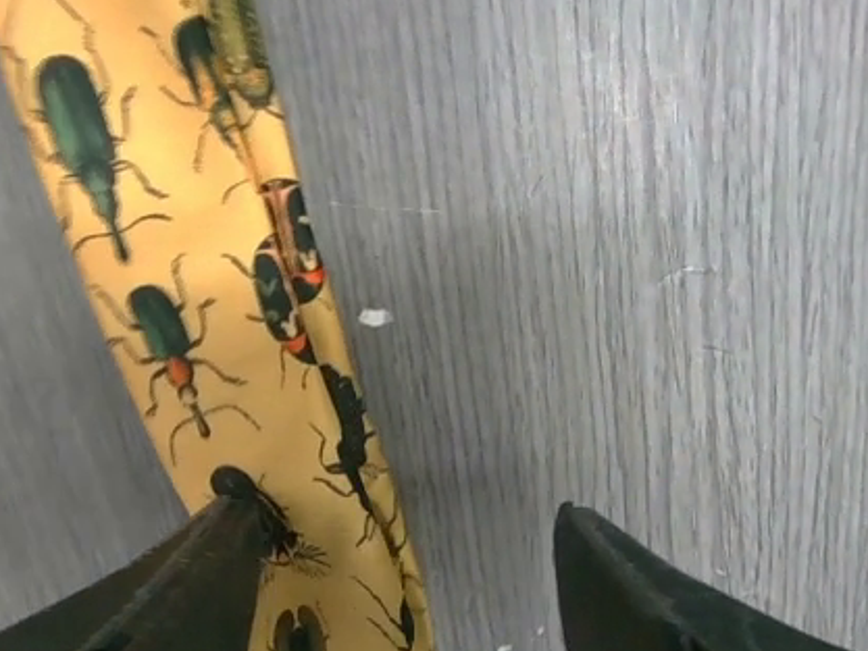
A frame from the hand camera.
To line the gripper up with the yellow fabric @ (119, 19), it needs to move 40 millimetres to the left.
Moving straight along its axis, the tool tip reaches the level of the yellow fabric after 37 millimetres.
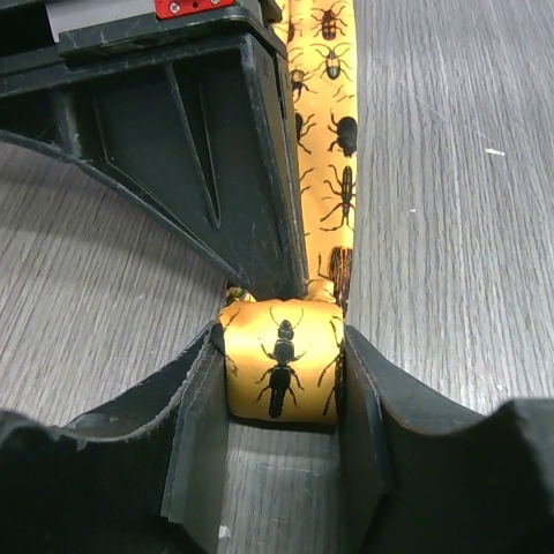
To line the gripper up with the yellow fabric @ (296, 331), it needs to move 3 millimetres to the right.
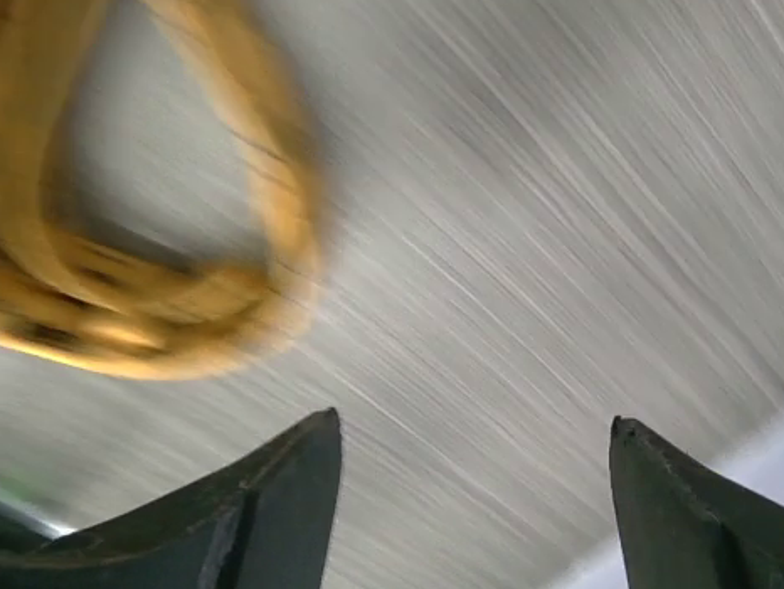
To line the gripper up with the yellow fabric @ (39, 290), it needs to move 158 millimetres to the left.
